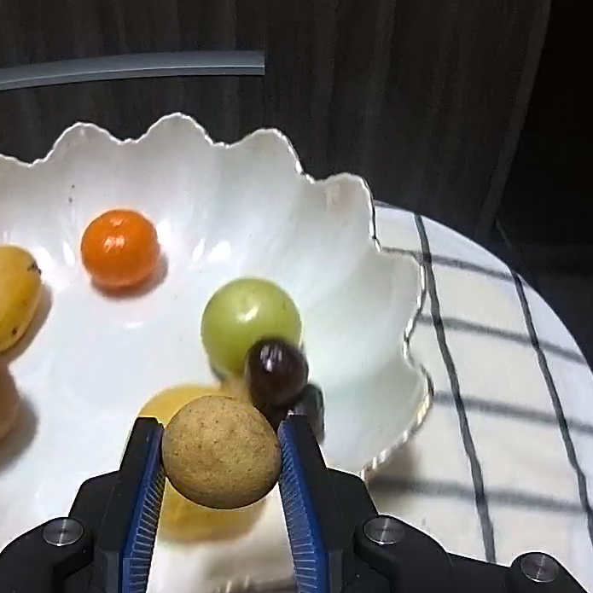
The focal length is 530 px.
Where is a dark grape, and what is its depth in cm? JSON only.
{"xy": [274, 370], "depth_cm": 20.9}
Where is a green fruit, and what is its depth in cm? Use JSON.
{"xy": [251, 323], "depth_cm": 23.3}
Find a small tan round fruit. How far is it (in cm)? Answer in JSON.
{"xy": [221, 451], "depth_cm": 10.7}
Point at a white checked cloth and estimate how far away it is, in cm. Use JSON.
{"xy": [511, 356], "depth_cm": 26.7}
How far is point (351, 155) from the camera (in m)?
0.809
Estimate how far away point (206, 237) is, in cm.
32.1
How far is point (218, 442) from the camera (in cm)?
10.8
